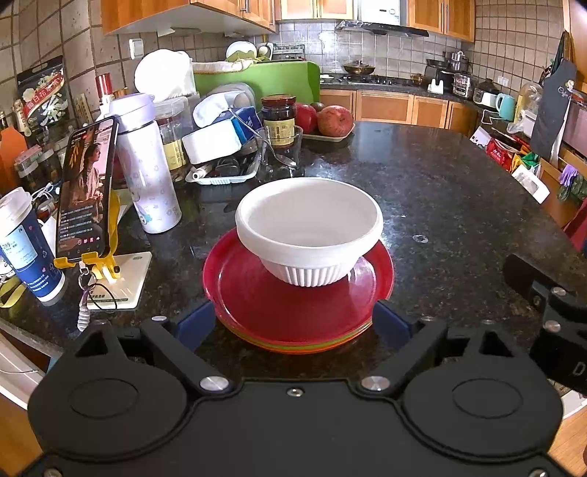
<question>Looking at this photo, would you say pixel (449, 94) is nearer to the camera than pixel (168, 65)? (yes/no)</question>
<answer>No</answer>
<question>Looking at this photo, would you say the counter seen at (440, 191) is nearer to the camera than pixel (219, 79)? (yes/no)</question>
<answer>Yes</answer>
<question>Looking at this photo, would you say pixel (76, 350) is nearer to the camera than pixel (87, 246)? (yes/no)</question>
<answer>Yes</answer>
<question>Looking at this photo, would you say pixel (371, 465) is nearer to the camera than pixel (308, 239)? (yes/no)</question>
<answer>Yes</answer>
